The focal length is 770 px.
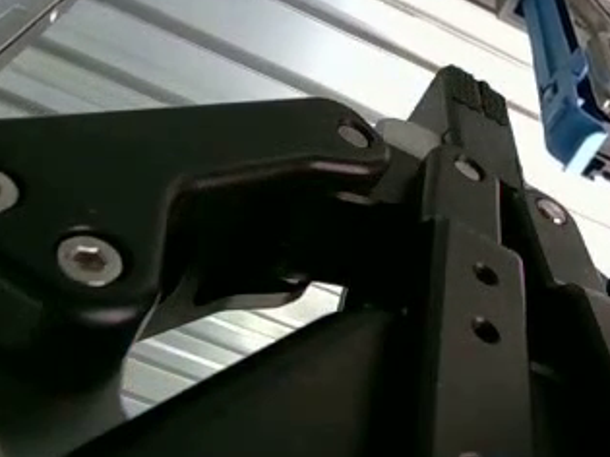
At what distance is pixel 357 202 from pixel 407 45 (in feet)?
0.866

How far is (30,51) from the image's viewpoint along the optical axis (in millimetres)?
397

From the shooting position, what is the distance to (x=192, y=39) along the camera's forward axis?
1.233 feet

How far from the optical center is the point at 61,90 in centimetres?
40.7

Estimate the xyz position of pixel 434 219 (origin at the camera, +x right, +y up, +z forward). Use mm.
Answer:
(17, 1, 101)

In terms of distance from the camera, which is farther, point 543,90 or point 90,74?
point 90,74

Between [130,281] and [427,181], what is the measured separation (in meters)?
0.054

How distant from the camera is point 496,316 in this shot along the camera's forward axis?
0.287 ft

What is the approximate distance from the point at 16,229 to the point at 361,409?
37 mm

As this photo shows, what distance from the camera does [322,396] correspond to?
79 mm

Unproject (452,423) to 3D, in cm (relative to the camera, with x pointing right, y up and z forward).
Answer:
(1.3, -1.8, 7.0)

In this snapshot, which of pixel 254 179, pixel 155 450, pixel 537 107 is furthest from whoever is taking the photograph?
pixel 537 107

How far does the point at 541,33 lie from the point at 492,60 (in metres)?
0.100

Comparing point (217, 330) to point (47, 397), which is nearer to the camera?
point (47, 397)

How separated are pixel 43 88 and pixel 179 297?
1.116 ft

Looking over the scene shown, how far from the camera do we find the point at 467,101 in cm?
14.7

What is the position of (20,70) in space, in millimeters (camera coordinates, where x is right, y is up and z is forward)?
(-143, 81, 405)

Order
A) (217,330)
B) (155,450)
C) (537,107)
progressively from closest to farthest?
(155,450), (537,107), (217,330)

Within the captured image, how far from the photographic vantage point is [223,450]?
0.069m

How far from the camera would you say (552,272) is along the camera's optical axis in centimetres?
10.6

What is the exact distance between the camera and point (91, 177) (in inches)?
3.37

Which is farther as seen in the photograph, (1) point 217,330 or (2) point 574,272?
(1) point 217,330
